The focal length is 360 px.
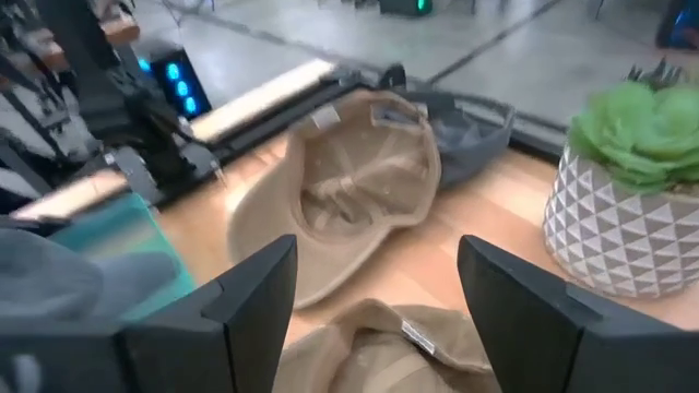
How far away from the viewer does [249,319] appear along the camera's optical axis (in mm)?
66

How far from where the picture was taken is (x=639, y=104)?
10.46 inches

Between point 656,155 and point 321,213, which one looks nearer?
point 656,155

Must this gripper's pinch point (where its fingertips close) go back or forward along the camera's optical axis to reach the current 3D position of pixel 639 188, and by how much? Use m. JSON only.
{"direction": "forward", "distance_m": 0.134}

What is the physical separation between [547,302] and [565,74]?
2.51m

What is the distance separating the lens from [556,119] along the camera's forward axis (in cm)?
183.8

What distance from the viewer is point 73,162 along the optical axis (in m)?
2.06

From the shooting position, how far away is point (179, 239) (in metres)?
0.48

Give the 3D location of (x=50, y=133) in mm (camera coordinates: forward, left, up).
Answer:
(2264, 1922, 397)

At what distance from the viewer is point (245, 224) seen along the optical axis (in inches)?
15.69

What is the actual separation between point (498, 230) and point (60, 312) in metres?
0.43

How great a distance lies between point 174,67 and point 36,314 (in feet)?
7.36

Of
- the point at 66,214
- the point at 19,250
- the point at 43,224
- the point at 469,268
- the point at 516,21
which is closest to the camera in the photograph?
the point at 469,268

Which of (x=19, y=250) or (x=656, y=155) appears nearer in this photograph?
(x=656, y=155)

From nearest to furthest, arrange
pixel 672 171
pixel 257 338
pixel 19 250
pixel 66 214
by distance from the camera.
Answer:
1. pixel 257 338
2. pixel 672 171
3. pixel 19 250
4. pixel 66 214

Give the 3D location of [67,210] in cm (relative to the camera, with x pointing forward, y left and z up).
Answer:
(55.4, 44.5, -2.3)

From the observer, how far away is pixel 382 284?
14.71 inches

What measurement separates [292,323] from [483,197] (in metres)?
0.27

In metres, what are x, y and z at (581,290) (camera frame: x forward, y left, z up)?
(0.072, -0.047, -0.019)

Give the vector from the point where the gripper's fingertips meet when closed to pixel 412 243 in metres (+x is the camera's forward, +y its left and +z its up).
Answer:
(0.294, -0.059, -0.036)

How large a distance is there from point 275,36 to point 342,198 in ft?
10.62

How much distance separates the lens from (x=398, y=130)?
0.45 metres

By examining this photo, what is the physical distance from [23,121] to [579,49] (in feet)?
11.58

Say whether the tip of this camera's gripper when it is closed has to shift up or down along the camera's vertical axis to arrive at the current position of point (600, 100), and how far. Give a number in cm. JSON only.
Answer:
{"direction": "up", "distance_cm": 9.5}

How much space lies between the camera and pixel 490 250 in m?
0.09

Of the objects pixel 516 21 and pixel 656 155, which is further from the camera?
pixel 516 21

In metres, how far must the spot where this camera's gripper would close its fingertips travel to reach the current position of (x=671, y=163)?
0.24
